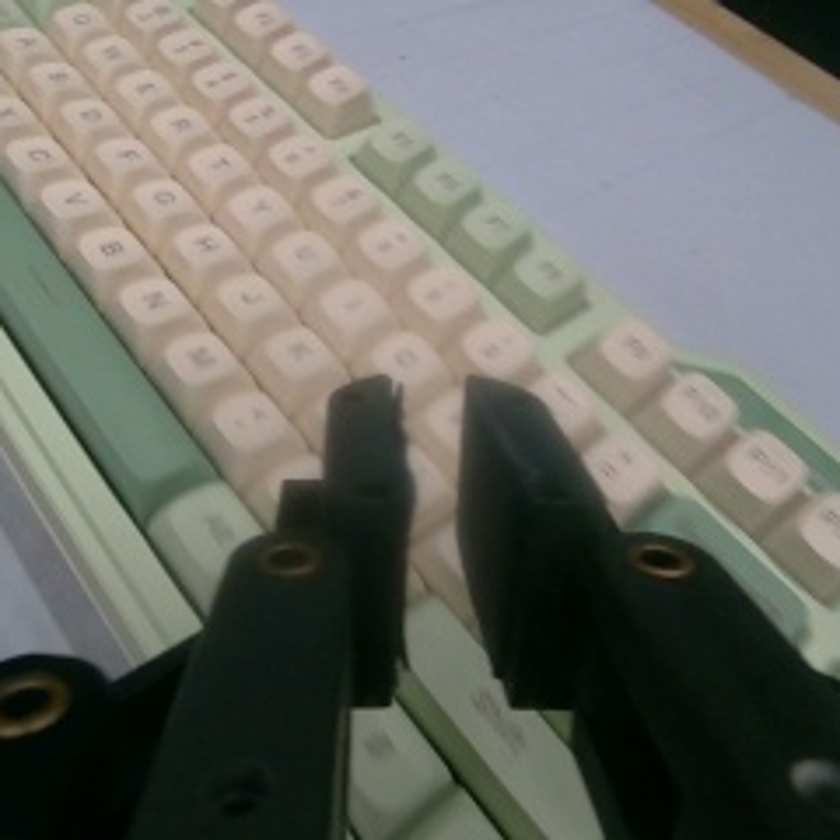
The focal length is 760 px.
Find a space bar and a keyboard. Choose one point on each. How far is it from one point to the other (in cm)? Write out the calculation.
Space bar: at (152, 463), depth ≈ 14.5 cm
Keyboard: at (190, 239), depth ≈ 17.9 cm
Difference across the image ≈ 5.1 cm
Depth difference = 17.9 − 14.5 = 3.4 cm
Total distance = √(difference across the image² + depth difference²) = √(5.1² + 3.4²) = 6.1 cm
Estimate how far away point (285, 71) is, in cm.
22.1
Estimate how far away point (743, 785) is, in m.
0.049
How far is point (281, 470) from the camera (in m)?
0.147
